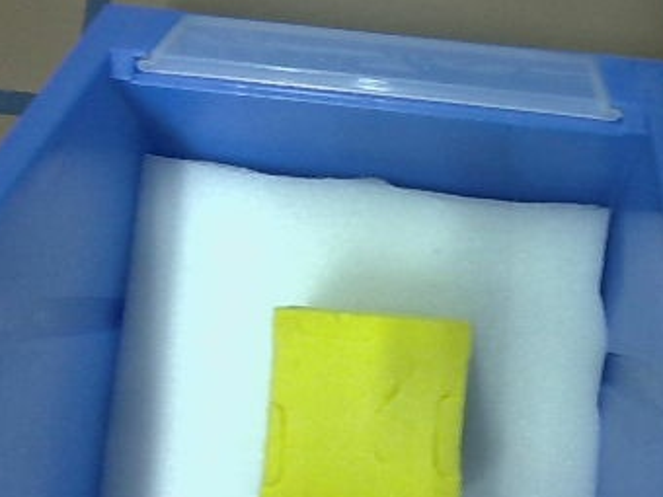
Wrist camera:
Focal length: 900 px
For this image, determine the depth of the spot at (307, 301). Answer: Depth: 33.2 centimetres.
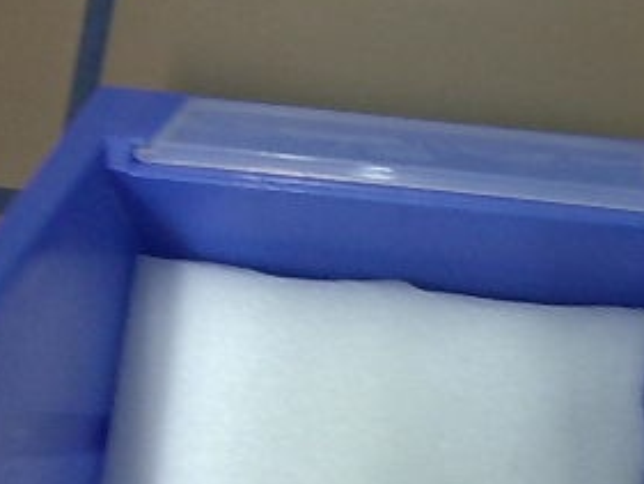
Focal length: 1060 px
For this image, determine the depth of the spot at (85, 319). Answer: Depth: 33.2 centimetres.
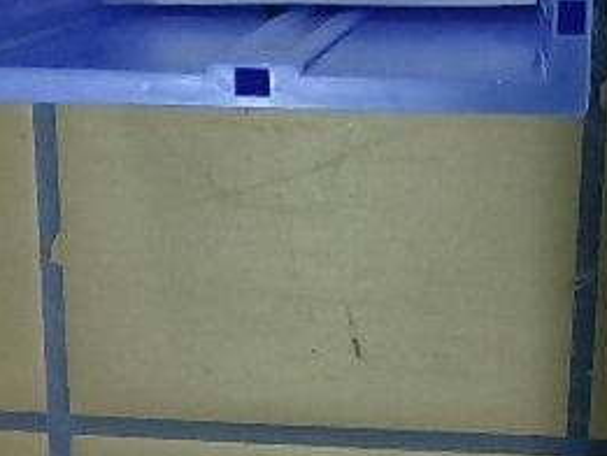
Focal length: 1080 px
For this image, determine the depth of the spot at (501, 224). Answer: Depth: 47.1 centimetres.
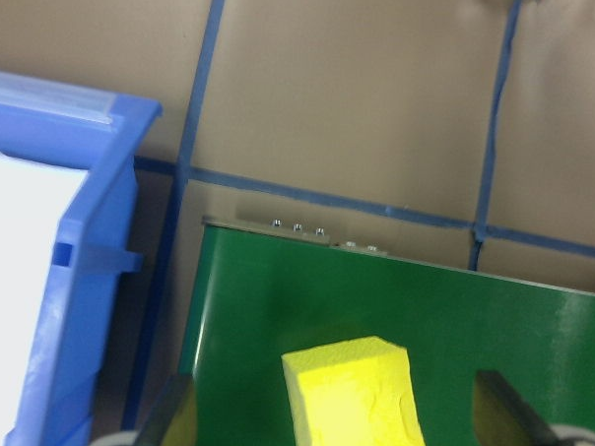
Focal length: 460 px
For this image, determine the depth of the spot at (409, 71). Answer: Depth: 36.6 centimetres.
